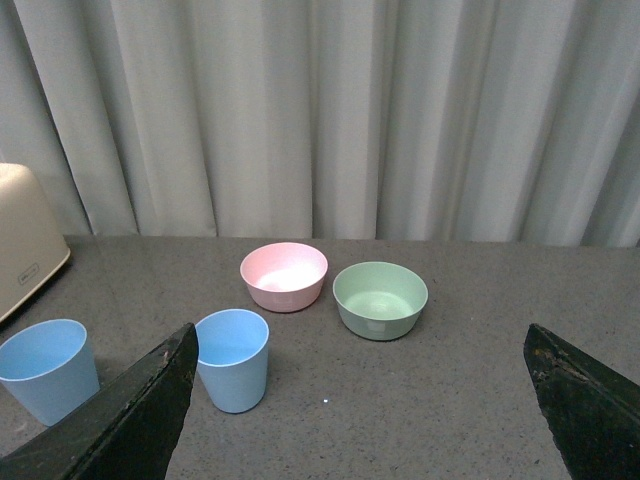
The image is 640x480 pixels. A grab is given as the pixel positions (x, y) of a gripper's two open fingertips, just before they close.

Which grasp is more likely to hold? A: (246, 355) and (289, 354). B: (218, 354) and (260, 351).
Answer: A

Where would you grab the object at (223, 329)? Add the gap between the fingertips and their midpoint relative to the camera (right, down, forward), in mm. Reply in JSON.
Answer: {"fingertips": [[194, 350], [281, 343]], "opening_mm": 89, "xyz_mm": [-84, 105, 409]}

